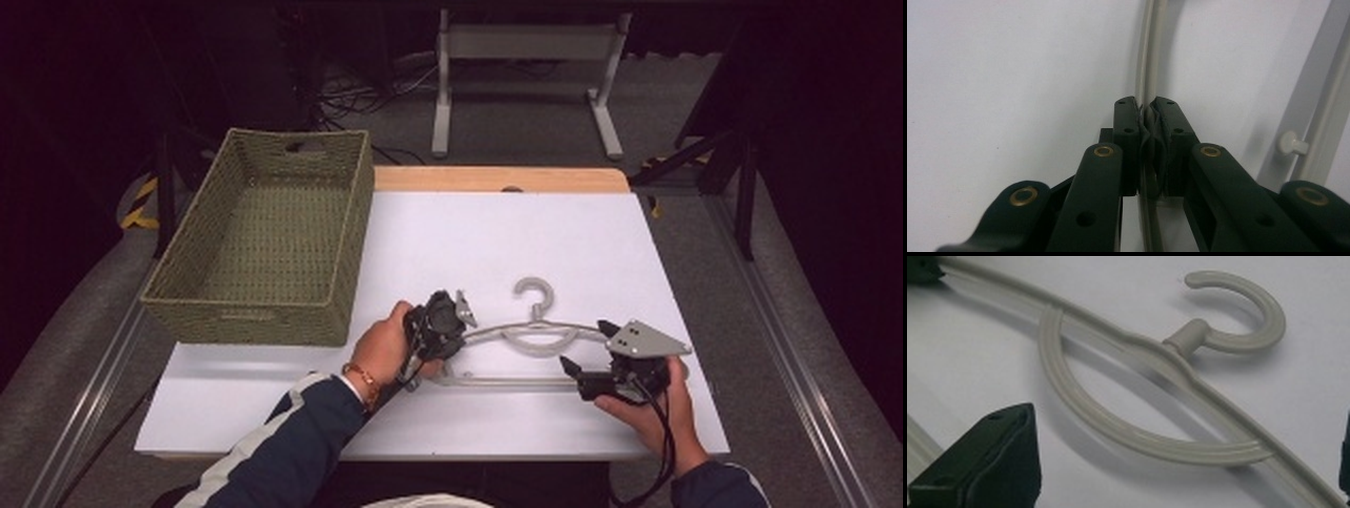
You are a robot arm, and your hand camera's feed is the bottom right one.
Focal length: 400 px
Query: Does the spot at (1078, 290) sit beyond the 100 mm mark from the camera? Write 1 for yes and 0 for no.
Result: 1
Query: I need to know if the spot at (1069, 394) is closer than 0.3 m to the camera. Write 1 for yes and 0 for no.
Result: 1
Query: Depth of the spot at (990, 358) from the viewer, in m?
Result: Its depth is about 0.190 m.
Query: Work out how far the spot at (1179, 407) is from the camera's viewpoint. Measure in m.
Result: It's about 0.180 m away.
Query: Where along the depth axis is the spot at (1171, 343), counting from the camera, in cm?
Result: Maybe 19.3 cm.
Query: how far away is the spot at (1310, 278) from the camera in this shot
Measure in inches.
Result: Around 10.5 in.
